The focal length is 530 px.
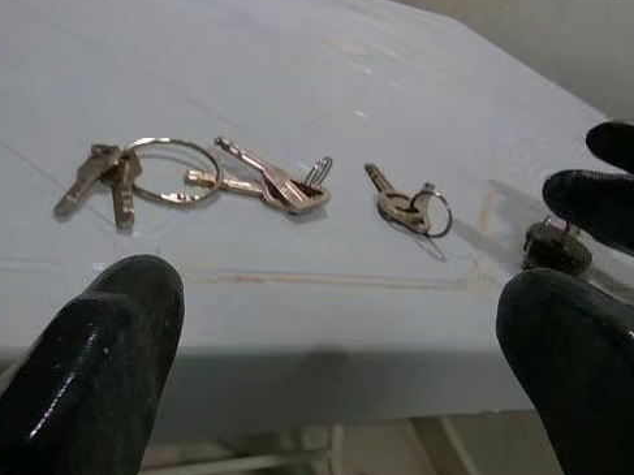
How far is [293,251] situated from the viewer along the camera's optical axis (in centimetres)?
21.0

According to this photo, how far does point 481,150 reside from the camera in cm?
38.8

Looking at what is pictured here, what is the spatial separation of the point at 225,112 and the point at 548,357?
252 mm

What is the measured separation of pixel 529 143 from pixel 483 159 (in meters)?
0.091

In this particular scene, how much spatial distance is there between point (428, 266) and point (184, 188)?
11.0 cm

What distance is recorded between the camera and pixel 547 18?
3.051 ft

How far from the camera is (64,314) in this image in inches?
2.83

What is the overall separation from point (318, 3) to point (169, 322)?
709 mm

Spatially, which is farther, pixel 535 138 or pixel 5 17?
pixel 535 138

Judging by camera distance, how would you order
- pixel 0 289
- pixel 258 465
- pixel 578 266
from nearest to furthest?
pixel 0 289
pixel 578 266
pixel 258 465

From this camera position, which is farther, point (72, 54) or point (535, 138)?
point (535, 138)

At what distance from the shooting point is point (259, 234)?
0.212m

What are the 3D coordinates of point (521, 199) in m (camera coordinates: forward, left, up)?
(0.328, -0.126, 0.023)

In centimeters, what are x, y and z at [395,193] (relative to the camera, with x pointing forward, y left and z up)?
(27.5, -4.1, 2.3)

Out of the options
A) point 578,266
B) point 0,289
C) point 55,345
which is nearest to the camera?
point 55,345

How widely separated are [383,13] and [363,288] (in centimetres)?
69.2

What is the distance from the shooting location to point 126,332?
0.238 ft

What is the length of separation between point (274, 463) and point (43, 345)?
94.5 cm

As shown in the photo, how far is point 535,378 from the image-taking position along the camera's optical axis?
0.091 metres

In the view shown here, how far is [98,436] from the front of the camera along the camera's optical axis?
65mm

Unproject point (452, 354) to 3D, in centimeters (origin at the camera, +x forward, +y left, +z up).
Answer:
(19.2, -4.9, -4.2)

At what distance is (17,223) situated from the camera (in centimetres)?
17.5
